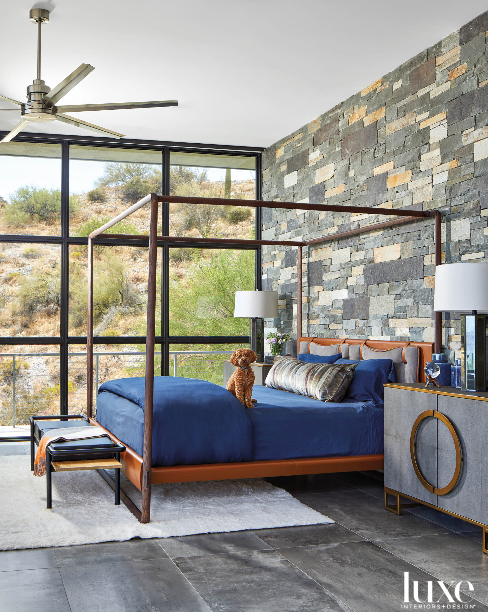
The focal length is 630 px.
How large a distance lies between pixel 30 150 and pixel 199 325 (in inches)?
103

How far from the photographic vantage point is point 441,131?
4430mm

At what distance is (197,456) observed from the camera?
12.7ft

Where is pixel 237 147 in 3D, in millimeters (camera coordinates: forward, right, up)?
(7247, -70, 1827)

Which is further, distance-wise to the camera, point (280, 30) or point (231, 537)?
point (280, 30)

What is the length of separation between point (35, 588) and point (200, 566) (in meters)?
0.76

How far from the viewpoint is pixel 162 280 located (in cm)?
700

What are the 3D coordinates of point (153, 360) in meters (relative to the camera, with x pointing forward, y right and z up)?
(3.70, -0.53, -0.32)

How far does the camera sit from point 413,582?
9.33 ft

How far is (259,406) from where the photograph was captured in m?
4.26

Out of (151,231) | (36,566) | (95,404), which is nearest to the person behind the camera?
(36,566)

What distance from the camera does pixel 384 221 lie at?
509cm

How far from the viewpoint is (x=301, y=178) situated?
6485mm

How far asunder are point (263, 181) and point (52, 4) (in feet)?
12.1

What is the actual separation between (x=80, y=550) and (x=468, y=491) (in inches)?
80.7

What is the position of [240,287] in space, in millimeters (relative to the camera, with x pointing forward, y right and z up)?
(7360, -38, 222)

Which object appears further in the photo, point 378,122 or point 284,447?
point 378,122

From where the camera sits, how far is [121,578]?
2847 millimetres

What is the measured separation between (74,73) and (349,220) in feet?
9.28

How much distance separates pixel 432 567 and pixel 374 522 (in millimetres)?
725

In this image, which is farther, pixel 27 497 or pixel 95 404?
pixel 95 404

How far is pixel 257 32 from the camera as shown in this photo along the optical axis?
4.40m

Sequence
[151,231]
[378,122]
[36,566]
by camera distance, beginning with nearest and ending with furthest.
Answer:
1. [36,566]
2. [151,231]
3. [378,122]
